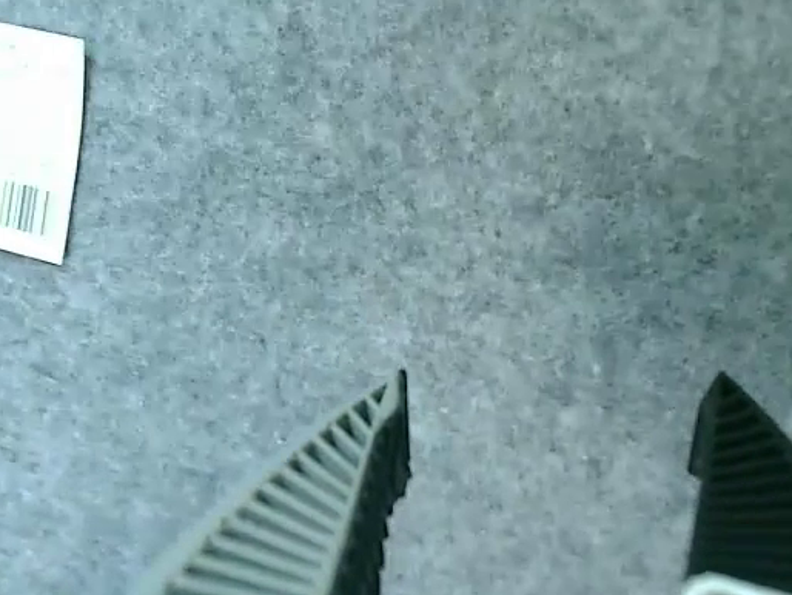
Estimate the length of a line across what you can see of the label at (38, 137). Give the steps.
Physical size ~ 6.4 cm
Edge pixels: (38, 30), (38, 259)
Size in pixels = 259 - 30 = 229 px
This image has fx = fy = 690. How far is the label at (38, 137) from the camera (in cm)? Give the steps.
Depth = focal length * physical size / size in pixels = 690 * 6.4 / 229 = 19.3 cm
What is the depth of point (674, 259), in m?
0.165
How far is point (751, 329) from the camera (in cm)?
16.3
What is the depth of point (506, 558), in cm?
18.2
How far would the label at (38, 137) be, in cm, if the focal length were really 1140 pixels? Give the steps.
Depth = focal length * physical size / size in pixels = 1140 * 6.4 / 229 = 31.9 cm
